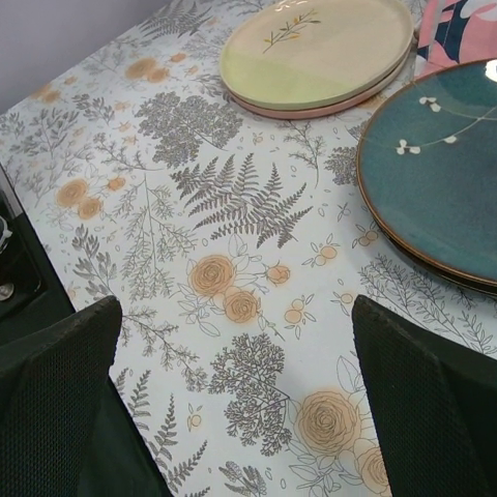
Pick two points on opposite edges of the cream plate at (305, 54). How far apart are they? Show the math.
True size ≈ 20.5 cm
Edges: (222, 55), (404, 55)
Size in pixels = 404 - 222 = 182 px
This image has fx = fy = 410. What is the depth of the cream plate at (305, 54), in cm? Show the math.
Depth = focal length · true size / size in pixels = 410 · 20.5 / 182 = 46.2 cm
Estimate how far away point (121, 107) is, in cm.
52.0
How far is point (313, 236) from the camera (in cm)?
33.8
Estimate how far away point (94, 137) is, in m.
0.501
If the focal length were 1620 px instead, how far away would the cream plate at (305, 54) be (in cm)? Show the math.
Depth = focal length · true size / size in pixels = 1620 · 20.5 / 182 = 182.5 cm
